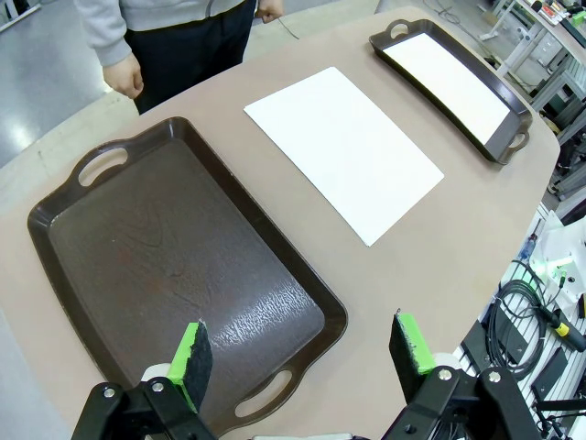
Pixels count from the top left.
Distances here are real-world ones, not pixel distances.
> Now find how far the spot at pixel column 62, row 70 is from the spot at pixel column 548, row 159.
about 96.0 in
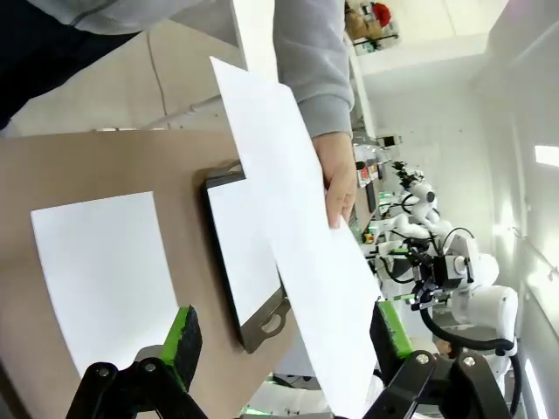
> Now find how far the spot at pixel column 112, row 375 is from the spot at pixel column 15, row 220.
about 12.4 in
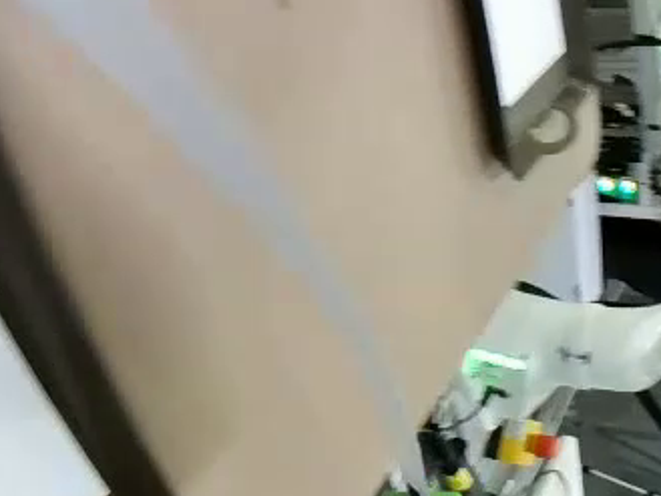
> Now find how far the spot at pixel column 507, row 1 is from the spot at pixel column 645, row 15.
about 61.7 in
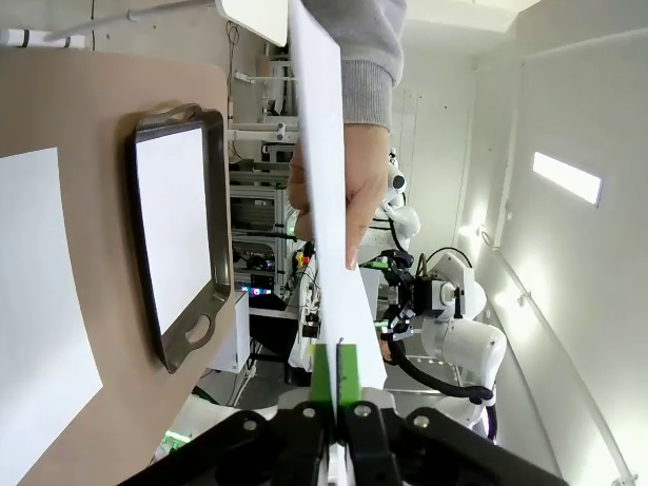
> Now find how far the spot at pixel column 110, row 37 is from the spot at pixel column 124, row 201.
about 61.1 in
